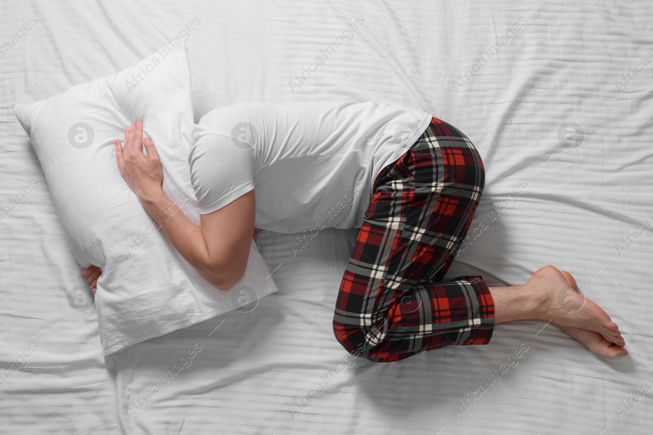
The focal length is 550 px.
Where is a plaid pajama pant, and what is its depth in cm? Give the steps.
Pixel: (415, 255)
Endpoints: (392, 361), (447, 124)
Span in pixels = sqrt((447 - 392)^2 + (361 - 124)^2) = 243 px
Real span: about 60.9 cm
Distance from the camera = focal length * real span / span in pixels = 550 * 60.9 / 243 = 137.8 cm
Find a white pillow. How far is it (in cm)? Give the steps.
Pixel: (119, 214)
Endpoints: (98, 78), (168, 331)
Span in pixels = sqrt((168 - 98)^2 + (331 - 78)^2) = 263 px
Real span: about 65.8 cm
Distance from the camera = focal length * real span / span in pixels = 550 * 65.8 / 263 = 137.6 cm
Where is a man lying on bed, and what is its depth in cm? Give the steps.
Pixel: (367, 195)
Endpoints: (125, 133), (622, 340)
Span in pixels = sqrt((622 - 125)^2 + (340 - 133)^2) = 538 px
Real span: about 134.5 cm
Distance from the camera = focal length * real span / span in pixels = 550 * 134.5 / 538 = 137.5 cm
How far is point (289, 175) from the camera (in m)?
1.339
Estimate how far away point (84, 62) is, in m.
1.598
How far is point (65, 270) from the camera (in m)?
1.469
